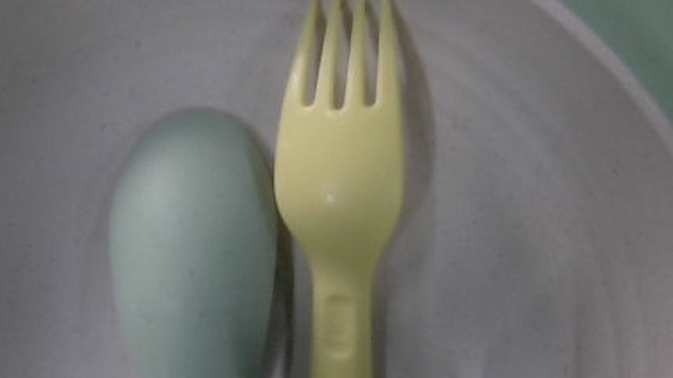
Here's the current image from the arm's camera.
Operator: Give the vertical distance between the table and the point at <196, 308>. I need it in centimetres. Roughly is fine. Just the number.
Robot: 2
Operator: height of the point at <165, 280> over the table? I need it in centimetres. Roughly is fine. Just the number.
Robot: 2
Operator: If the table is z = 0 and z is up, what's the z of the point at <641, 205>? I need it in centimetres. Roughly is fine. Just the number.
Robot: 2
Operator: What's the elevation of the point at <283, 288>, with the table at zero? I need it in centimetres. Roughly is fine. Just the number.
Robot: 0
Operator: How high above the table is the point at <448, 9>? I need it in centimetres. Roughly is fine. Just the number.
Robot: 2
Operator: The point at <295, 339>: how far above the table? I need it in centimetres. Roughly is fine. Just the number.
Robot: 0
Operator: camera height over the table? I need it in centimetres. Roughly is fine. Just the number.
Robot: 16
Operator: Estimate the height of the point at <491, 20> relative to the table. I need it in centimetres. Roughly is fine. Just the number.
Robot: 2
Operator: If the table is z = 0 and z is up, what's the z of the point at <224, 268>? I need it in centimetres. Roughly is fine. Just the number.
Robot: 2
